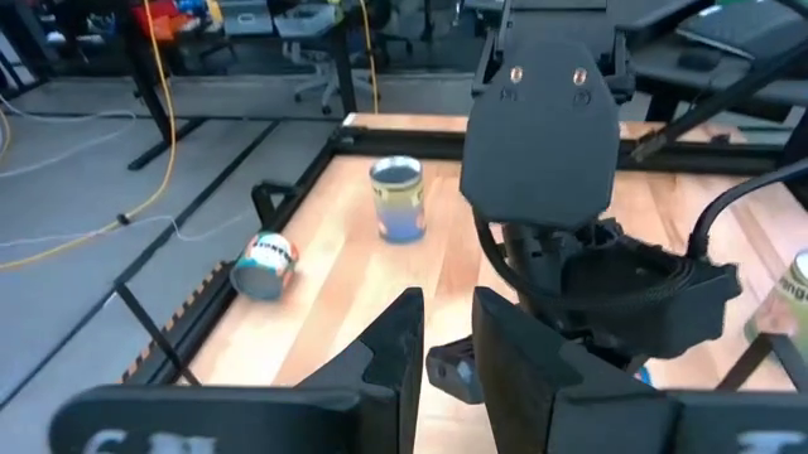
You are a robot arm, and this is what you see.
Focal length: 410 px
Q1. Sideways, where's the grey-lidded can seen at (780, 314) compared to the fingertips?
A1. 0.327 m to the right, roughly.

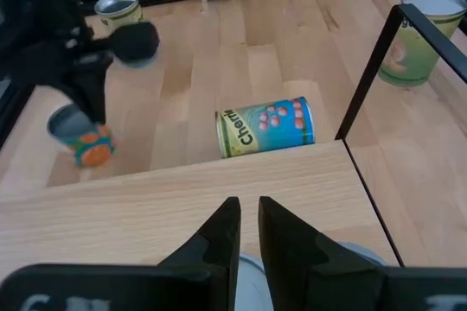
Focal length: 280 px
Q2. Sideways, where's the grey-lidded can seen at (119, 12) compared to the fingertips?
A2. 0.163 m to the left, roughly.

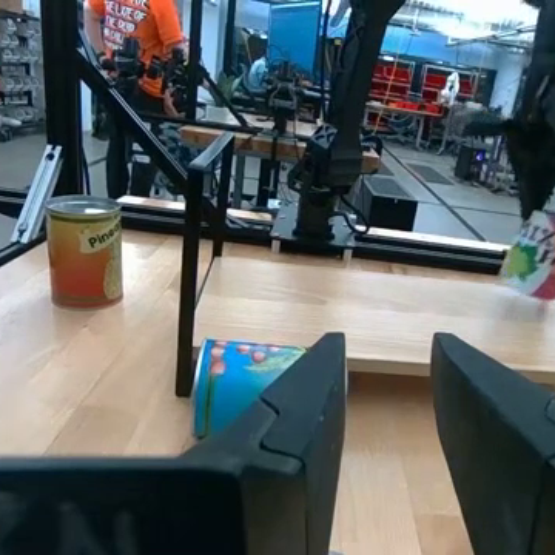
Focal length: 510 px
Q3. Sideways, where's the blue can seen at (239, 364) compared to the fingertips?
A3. 0.083 m to the left, roughly.

